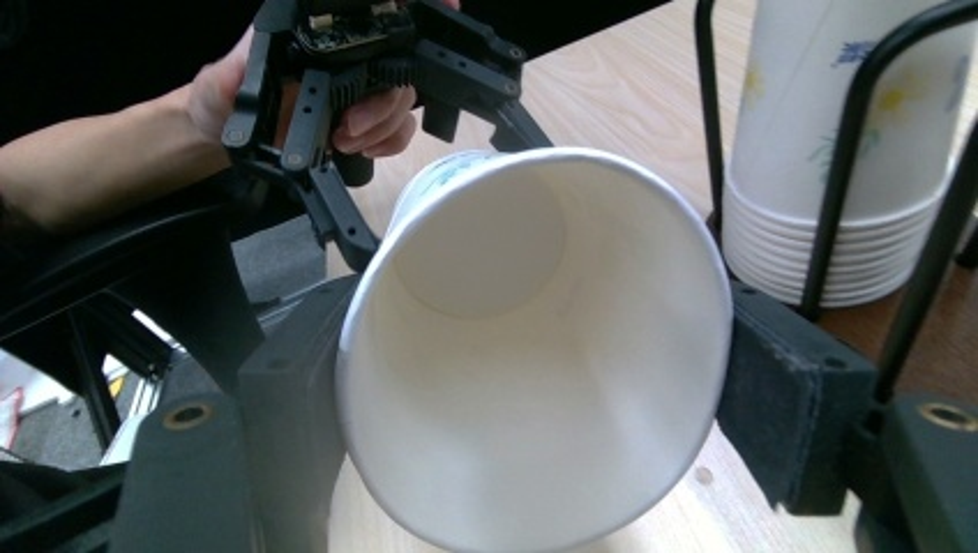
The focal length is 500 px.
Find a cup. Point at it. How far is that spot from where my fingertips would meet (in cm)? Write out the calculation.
Where the fingertips would meet: pixel (527, 305), depth ≈ 11.2 cm
Cup: pixel (533, 339), depth ≈ 14.2 cm
Ahead = object depth − fingertip depth = 14.2 − 11.2 = 3.0 cm
Right of the fingertips ≈ 0.4 cm
Down from the fingertips ≈ 1.2 cm
Straight-line distance = √(ahead² + right² + down²) = √(3.0² + 0.4² + 1.2²) = 3.3 cm
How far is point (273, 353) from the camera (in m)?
0.070
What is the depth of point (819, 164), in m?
0.162
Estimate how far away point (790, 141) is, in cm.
16.4
